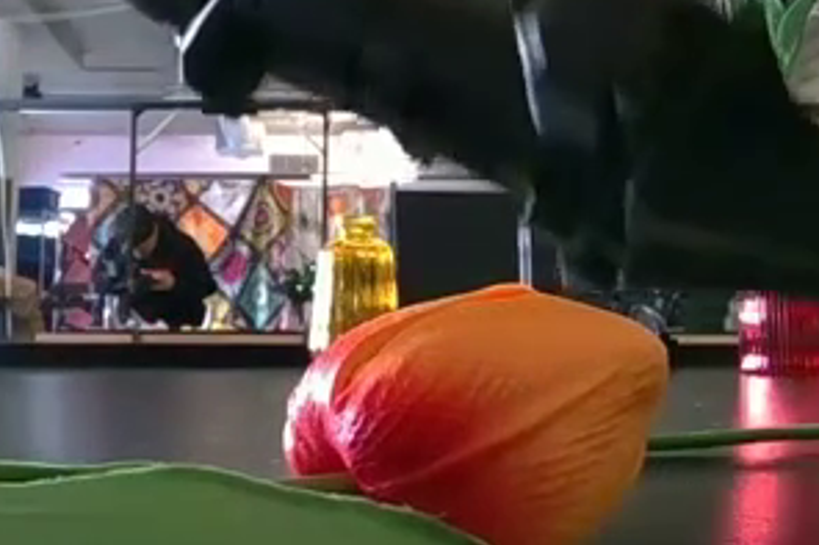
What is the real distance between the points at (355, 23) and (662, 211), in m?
0.102
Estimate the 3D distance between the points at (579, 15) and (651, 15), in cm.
1.3
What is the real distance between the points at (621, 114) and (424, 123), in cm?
6.0
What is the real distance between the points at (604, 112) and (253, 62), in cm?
15.3
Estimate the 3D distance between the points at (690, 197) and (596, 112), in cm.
5.6
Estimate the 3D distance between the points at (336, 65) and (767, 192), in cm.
12.1
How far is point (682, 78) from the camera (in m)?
0.203
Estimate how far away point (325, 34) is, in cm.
26.8
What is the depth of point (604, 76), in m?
0.163
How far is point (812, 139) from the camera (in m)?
0.210
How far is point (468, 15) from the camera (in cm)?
24.7
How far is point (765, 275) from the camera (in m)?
0.246
